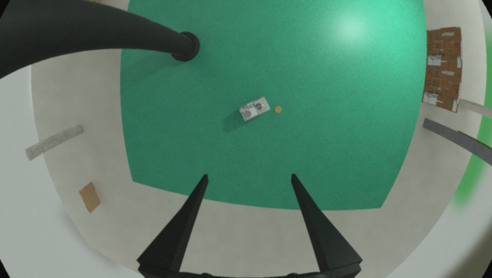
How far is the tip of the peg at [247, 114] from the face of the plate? 6 mm.
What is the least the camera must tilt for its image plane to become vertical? 69 degrees.
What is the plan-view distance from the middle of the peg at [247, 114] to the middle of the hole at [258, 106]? 35 mm.
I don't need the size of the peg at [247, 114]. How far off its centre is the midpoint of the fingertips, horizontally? 21 mm.
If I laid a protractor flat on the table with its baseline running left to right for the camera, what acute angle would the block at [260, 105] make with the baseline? 27 degrees.
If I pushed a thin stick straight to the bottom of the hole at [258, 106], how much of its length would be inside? 9 mm.
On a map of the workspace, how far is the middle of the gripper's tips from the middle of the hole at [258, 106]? 17 mm.
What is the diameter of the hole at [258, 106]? 19 mm.
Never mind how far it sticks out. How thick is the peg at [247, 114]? 19 mm.
